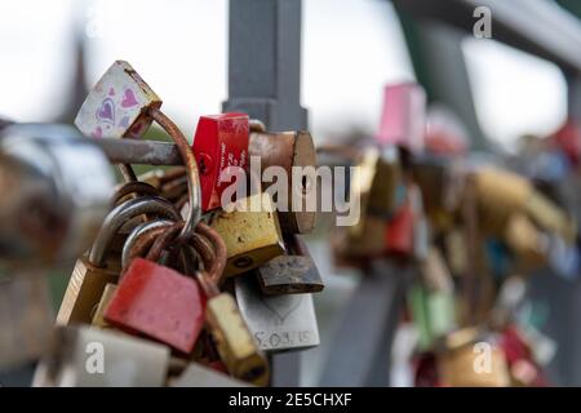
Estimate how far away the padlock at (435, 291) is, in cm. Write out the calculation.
Edge pixels: (430, 246), (445, 336)
Physical size ≈ 5.9 cm
Size in pixels = √((445 − 430)² + (336 − 246)²) = 91 px
Focal length ≈ 1580 px
Depth = focal length × physical size / size in pixels = 1580 × 5.9 / 91 = 102.4 cm
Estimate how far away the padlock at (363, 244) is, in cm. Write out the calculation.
Edge pixels: (334, 258), (387, 224)
Physical size ≈ 3.7 cm
Size in pixels = √((387 − 334)² + (258 − 224)²) = 63 px
Depth = focal length × physical size / size in pixels = 1580 × 3.7 / 63 = 92.8 cm
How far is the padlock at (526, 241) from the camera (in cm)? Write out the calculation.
Edge pixels: (507, 220), (547, 260)
Physical size ≈ 4.1 cm
Size in pixels = √((547 − 507)² + (260 − 220)²) = 57 px
Depth = focal length × physical size / size in pixels = 1580 × 4.1 / 57 = 113.6 cm
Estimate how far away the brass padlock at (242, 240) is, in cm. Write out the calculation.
Edge pixels: (210, 224), (279, 224)
Physical size ≈ 2.7 cm
Size in pixels = 279 − 210 = 69 px
Depth = focal length × physical size / size in pixels = 1580 × 2.7 / 69 = 61.8 cm
